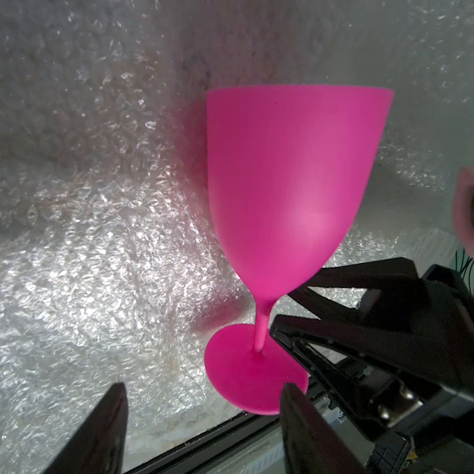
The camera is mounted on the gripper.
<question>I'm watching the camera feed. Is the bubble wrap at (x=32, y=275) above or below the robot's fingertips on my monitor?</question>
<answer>above</answer>
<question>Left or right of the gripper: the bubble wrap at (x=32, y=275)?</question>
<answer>left</answer>
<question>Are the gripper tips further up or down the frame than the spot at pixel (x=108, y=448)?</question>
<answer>up</answer>
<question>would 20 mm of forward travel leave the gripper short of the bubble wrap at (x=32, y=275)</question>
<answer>yes</answer>
